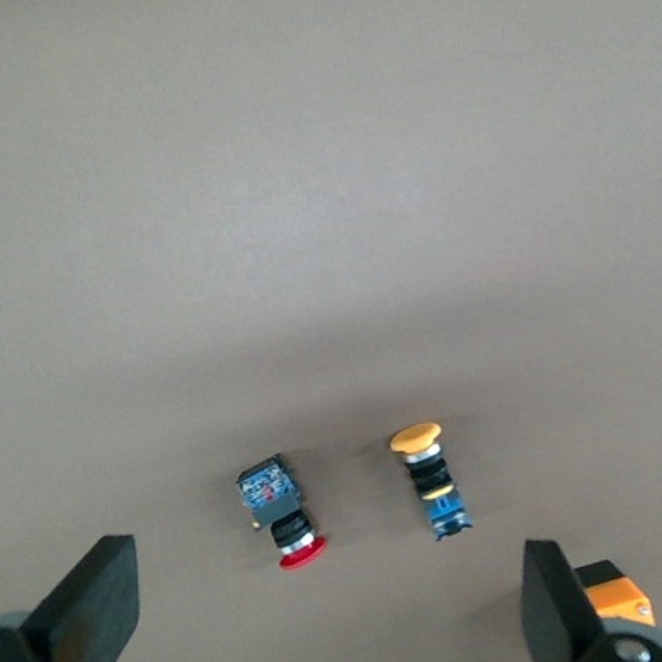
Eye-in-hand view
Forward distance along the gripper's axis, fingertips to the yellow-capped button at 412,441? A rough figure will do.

31 cm in the pointing direction.

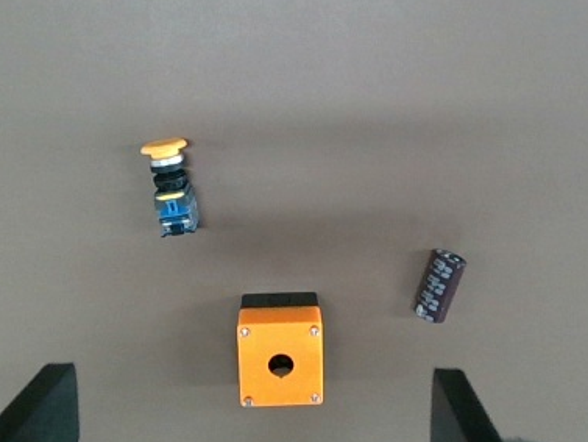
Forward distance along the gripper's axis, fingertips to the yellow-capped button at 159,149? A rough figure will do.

35 cm in the pointing direction.

